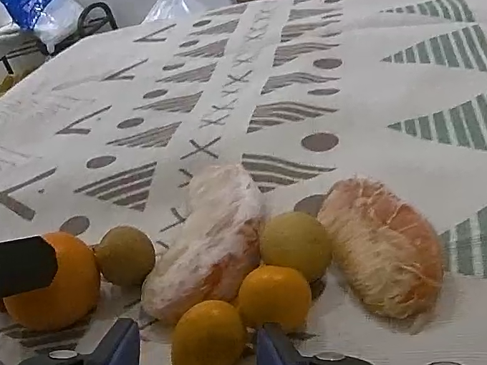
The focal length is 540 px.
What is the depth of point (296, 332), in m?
0.181
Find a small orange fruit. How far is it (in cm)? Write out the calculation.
Location: (67, 298)
Opposite edges: (31, 329), (86, 244)
Apparent span = sqrt((86 - 31)^2 + (329 - 244)^2) = 101 px
Real span ≈ 4.2 cm
Depth = focal length * real span / apparent span = 540 * 4.2 / 101 = 22.5 cm
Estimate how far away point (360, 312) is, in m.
0.178
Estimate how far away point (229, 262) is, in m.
0.198
